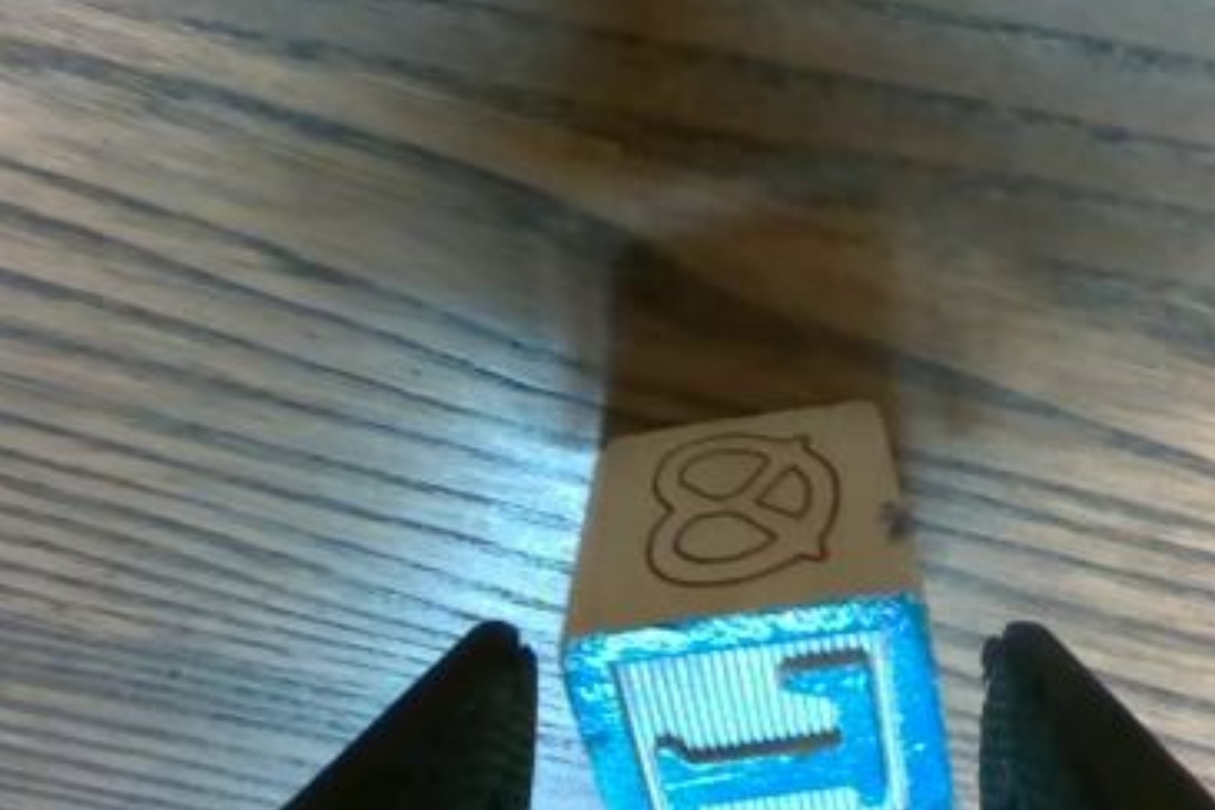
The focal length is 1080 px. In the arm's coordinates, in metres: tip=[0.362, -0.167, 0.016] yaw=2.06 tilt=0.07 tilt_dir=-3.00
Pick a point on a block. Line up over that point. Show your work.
Block: at (751, 678)
Spot straight below the gripper: (733, 683)
Offset right in the picture ≈ 0.001 m
Offset up in the picture ≈ 0.005 m
Picture right, in the arm's axes = (cos(yaw), sin(yaw)) = (cos(2.06), sin(2.06)) = (-0.470, 0.883)
Picture up, in the arm's axes = (-sin(yaw), cos(yaw)) = (-0.883, -0.470)
Move = offset right × picture right + offset up × picture up = 0.001 × (-0.470, 0.883) + 0.005 × (-0.883, -0.470) = (-0.005, -0.001) m
Goal = tip + move = (0.362, -0.167) + (-0.005, -0.001) = (0.357, -0.168) m
Length of the move = √((-0.005)² + (-0.001)²) = 0.005 m
Lined up before moving (within 0.02 m)? 0.005 < 0.02, so yes
